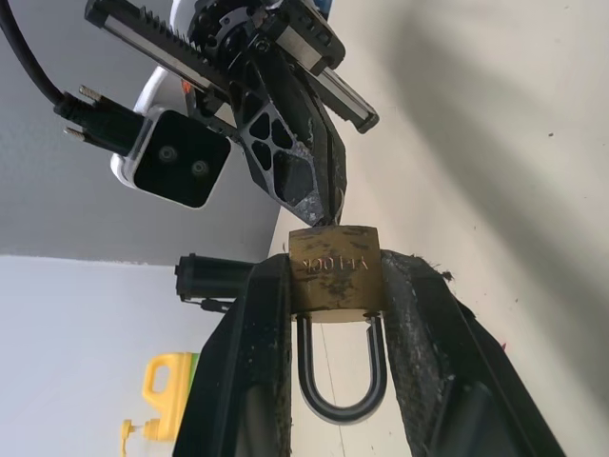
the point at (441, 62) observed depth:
24.1 centimeters.
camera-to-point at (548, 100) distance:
15.5 centimeters.
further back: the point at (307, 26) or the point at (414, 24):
The point at (414, 24).
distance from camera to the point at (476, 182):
19.4 centimeters.
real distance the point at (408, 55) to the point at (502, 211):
16.8 centimeters.
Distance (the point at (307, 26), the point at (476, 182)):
11.6 centimeters.
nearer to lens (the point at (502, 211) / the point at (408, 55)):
The point at (502, 211).
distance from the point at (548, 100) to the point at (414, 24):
16.6 centimeters.
